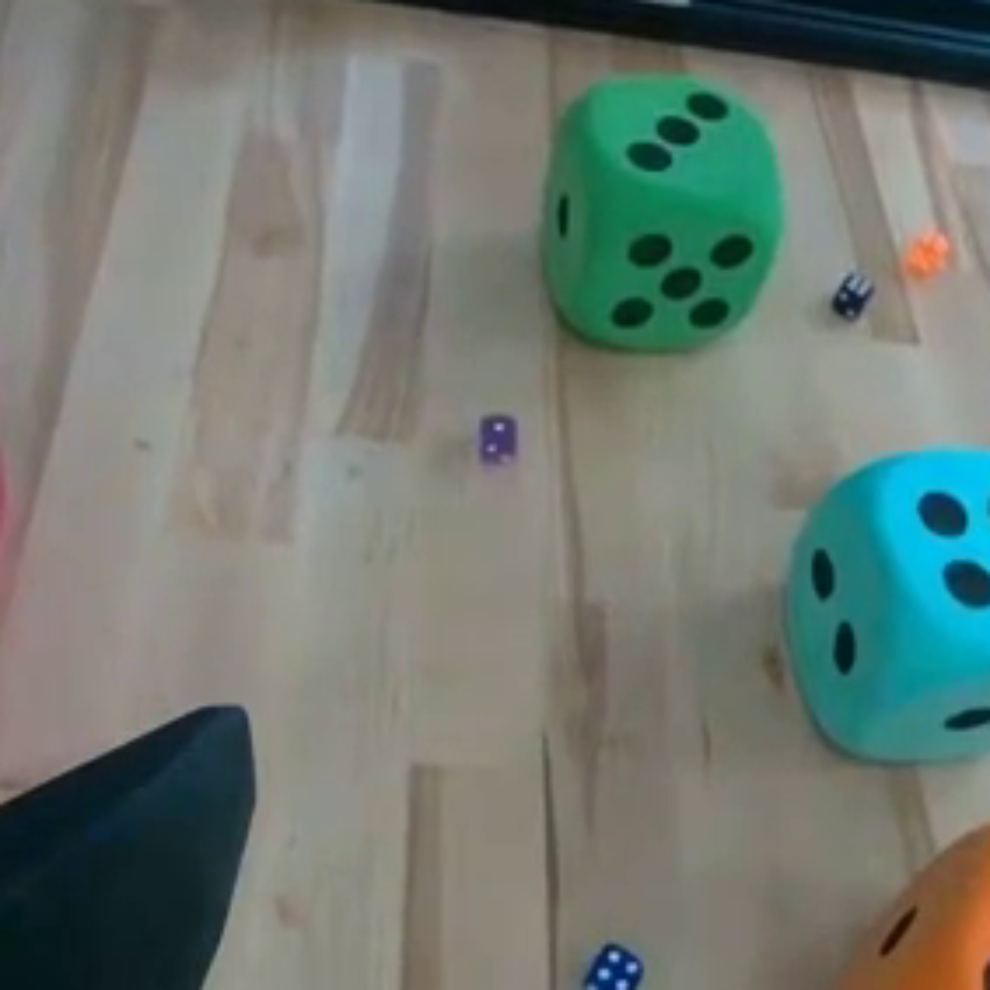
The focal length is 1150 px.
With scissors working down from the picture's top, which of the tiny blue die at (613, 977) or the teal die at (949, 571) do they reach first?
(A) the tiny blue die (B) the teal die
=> B
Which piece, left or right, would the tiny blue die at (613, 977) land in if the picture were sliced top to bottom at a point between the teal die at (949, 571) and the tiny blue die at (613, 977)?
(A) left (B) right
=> A
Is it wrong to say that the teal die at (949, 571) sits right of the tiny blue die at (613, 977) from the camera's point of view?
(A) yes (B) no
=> B
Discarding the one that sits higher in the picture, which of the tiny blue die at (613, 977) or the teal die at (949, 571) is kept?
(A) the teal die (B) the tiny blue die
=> B
